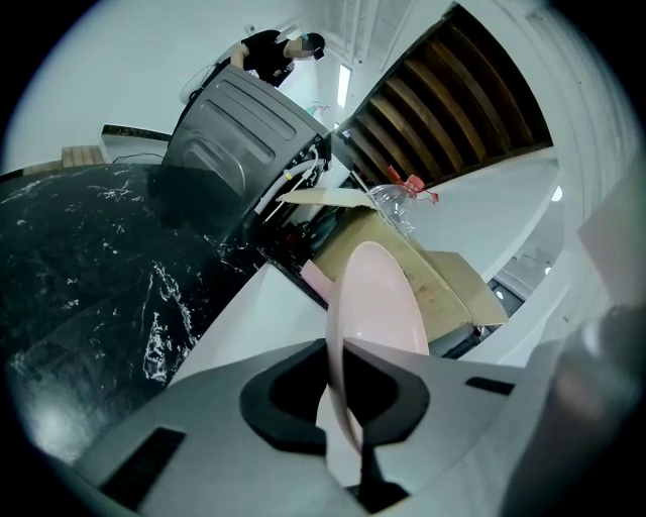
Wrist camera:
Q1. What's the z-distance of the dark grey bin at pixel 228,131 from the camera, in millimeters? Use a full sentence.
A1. The dark grey bin at pixel 228,131 appears at a camera distance of 374 millimeters.

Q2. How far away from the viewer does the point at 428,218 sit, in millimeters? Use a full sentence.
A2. The distance from the camera to the point at 428,218 comes out to 1411 millimeters.

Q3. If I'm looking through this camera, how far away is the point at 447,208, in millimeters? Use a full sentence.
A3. Relative to the camera, the point at 447,208 sits at a depth of 1258 millimeters.

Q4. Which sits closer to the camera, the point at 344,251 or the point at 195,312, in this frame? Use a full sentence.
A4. Depth-wise, of the point at 344,251 and the point at 195,312, the nearer is the point at 195,312.

